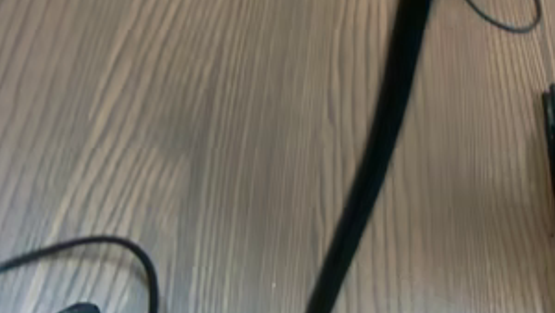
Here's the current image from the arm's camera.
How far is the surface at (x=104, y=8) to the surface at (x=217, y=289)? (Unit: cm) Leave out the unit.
23.3
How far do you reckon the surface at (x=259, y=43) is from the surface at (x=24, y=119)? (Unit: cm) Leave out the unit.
17.9
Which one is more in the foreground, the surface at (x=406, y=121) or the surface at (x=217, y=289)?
surface at (x=217, y=289)
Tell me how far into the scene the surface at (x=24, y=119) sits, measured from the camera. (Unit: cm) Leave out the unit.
42.3
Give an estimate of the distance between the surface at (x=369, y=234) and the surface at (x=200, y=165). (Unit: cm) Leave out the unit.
12.9
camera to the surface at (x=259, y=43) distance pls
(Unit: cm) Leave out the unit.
49.2
